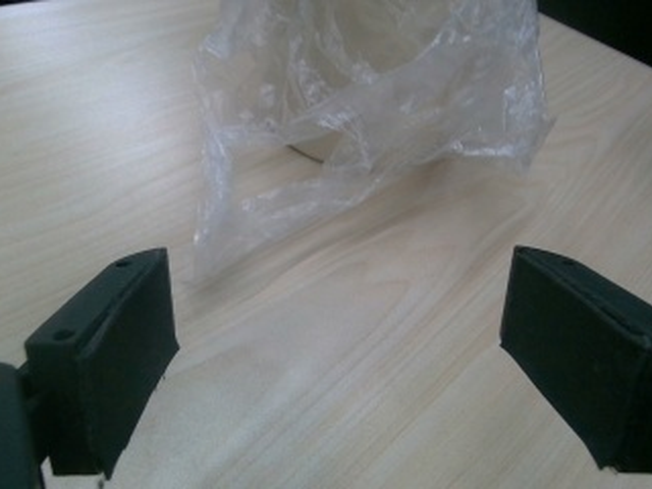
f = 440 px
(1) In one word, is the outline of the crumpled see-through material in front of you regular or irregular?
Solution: Irregular
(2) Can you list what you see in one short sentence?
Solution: I see a clear plastic bag, a wooden surface and my two dark gripper fingers.
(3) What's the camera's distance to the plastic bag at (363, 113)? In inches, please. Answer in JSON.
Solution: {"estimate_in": 7.8}
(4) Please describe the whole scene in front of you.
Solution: I'm looking down at a pale surface with a wood grain pattern. A crumpled, see-through plastic bag rests on it toward the top of my view. My two dark gripper fingers are open at the left and right.
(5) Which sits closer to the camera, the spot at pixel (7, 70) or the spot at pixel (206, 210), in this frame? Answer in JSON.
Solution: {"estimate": "spot at pixel (206, 210)"}
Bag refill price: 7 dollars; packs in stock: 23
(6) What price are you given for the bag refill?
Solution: 7 dollars
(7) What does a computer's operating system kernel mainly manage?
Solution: Hardware resources and running programs
